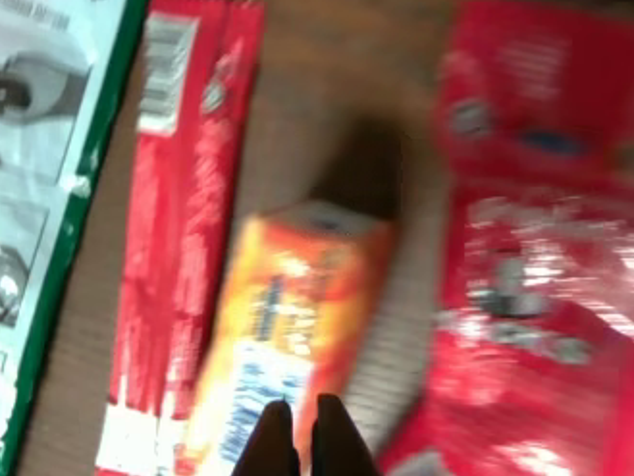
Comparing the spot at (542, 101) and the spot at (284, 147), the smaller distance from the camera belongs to the spot at (542, 101).
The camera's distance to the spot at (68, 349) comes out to 20 cm.
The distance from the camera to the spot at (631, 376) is 13 cm.
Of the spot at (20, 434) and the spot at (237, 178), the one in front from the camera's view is the spot at (237, 178).
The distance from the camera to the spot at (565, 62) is 13 cm.
